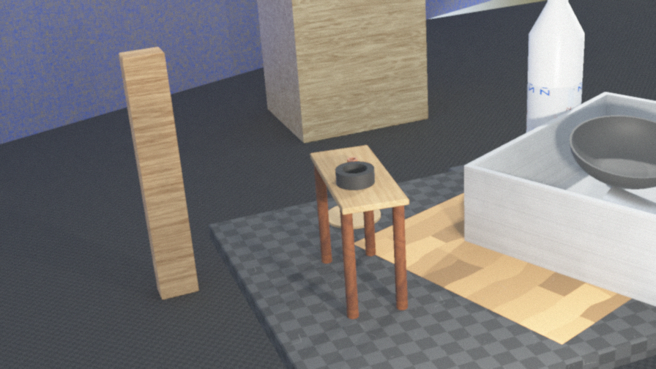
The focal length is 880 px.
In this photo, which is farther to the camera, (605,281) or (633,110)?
(633,110)

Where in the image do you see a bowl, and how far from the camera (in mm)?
[617, 150], 1316 mm

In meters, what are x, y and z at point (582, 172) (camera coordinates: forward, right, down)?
(1.491, 0.431, -0.020)

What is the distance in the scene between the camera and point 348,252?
1087 millimetres

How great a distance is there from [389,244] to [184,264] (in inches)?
64.73

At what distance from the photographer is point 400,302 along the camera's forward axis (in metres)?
1.132

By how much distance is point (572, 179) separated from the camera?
1469mm

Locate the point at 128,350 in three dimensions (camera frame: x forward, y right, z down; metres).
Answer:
(2.610, -0.591, 0.491)

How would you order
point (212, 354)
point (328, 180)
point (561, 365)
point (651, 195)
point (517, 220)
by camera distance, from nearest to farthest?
point (561, 365) < point (328, 180) < point (517, 220) < point (651, 195) < point (212, 354)

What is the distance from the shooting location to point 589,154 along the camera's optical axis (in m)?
1.302

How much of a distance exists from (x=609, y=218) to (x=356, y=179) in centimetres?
32.4

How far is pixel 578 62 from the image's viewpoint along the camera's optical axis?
4.679 feet

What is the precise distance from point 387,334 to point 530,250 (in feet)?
0.859

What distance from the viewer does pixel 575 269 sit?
46.25 inches

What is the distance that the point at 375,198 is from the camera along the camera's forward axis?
1.070m

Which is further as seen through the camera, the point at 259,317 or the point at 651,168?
the point at 651,168

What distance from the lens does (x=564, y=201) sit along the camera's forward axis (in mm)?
1151

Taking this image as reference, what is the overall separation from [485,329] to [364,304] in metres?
0.164
